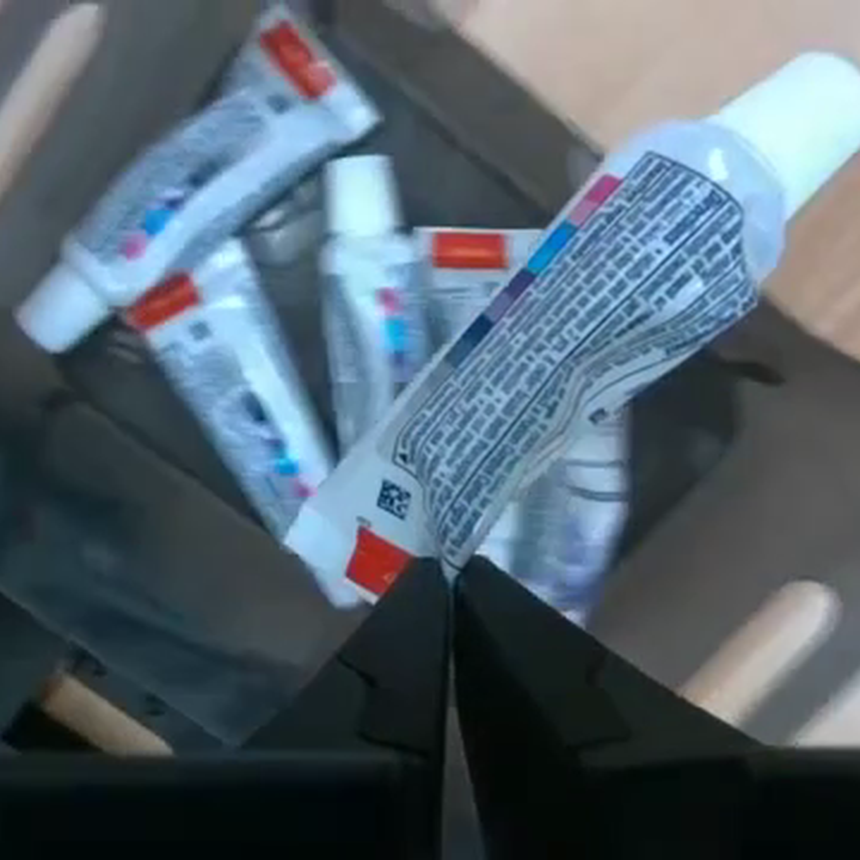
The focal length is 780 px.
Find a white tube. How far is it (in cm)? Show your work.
Position in the image: (292, 108)
Edge pixels: (22, 328), (330, 59)
Span in pixels = sqrt((330 - 22)^2 + (328 - 59)^2) = 409 px
Physical span: about 10.7 cm
Distance from the camera = focal length * physical span / span in pixels = 780 * 10.7 / 409 = 20.4 cm
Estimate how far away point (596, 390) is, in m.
0.109
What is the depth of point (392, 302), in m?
0.198
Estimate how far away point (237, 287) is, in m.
0.202
